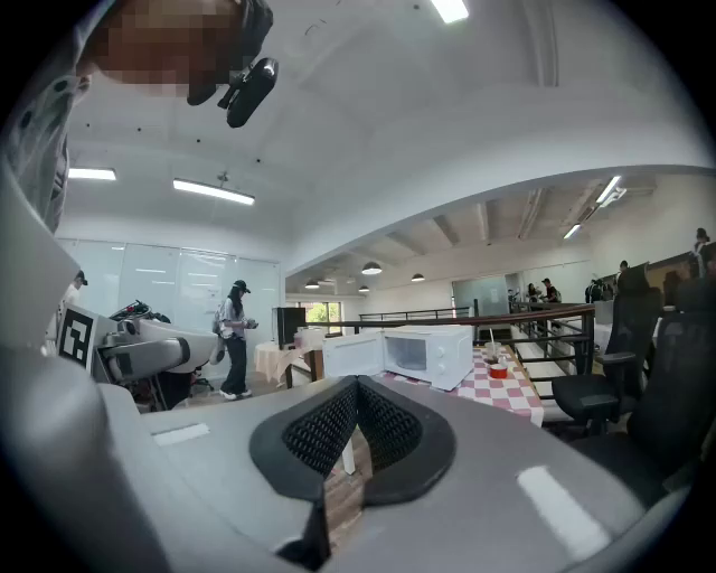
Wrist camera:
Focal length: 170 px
- Guess how far pixel (288, 221) is from the lens.
a) 8.25 meters
b) 4.05 meters
c) 11.78 meters
d) 5.78 meters
- b
- Estimate depth: pixel (208, 232).
a) 12.39 meters
b) 2.80 meters
c) 7.55 meters
d) 4.60 meters
- b
- Estimate depth: pixel (308, 232).
a) 5.16 meters
b) 11.98 meters
c) 7.86 meters
d) 3.39 meters
- d
- depth of pixel (264, 235)
a) 3.64 meters
b) 1.99 meters
- a
- Tell me how far into the scene pixel (444, 268) sits, measured from the camera.
a) 6.66 meters
b) 3.61 meters
- a
- Guess how far pixel (401, 236) is from the lens.
a) 12.88 meters
b) 3.88 meters
c) 5.78 meters
d) 8.63 meters
- c
- For this image, determine the depth of pixel (469, 231).
a) 3.00 meters
b) 9.49 meters
c) 1.69 meters
d) 5.34 meters
- d
